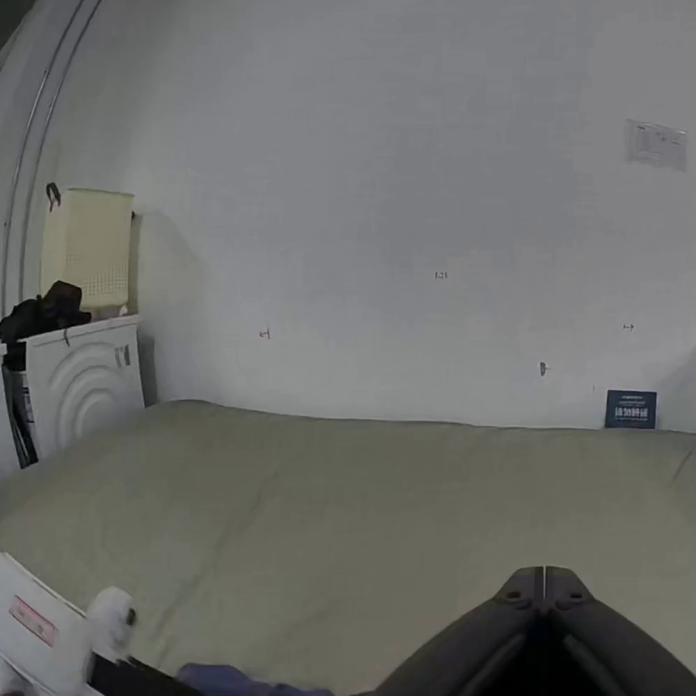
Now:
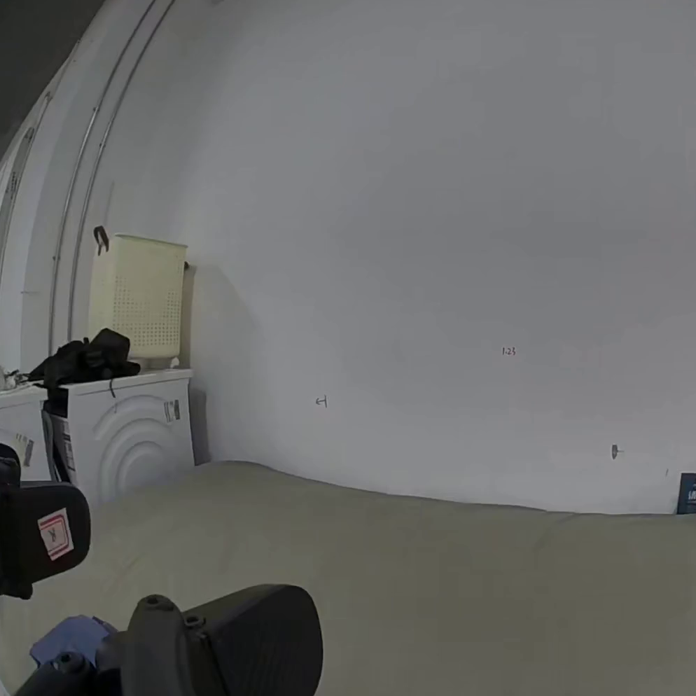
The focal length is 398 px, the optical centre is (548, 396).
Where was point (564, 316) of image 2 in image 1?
[493, 242]
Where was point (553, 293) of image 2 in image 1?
[483, 220]
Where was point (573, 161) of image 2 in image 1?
[506, 98]
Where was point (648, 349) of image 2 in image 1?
[573, 273]
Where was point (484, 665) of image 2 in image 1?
[411, 544]
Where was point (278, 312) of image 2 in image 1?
[222, 251]
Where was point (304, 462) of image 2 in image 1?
[250, 395]
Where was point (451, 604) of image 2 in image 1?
[384, 498]
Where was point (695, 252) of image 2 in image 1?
[621, 183]
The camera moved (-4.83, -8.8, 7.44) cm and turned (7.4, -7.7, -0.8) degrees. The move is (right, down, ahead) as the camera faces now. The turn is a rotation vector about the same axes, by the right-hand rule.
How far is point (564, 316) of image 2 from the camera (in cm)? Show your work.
In image 1: (493, 242)
Lens distortion: too large to triangulate
Estimated depth ≈ 115.1 cm
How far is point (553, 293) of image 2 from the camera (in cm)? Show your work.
In image 1: (483, 220)
Lens distortion: too large to triangulate
Estimated depth ≈ 114.5 cm
